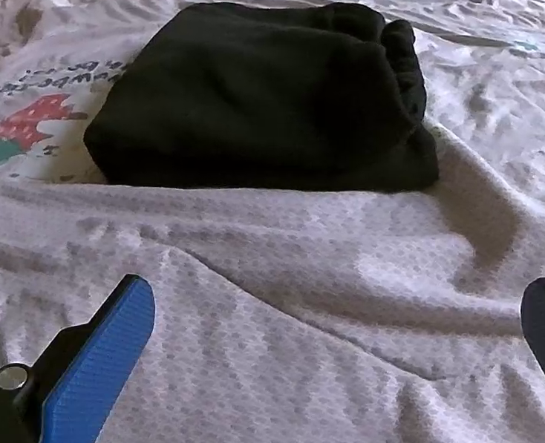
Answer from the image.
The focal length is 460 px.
1. Along the viewing direction, how far away is the black garment at (268, 99)?
0.246 m
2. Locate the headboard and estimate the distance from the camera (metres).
no headboard visible
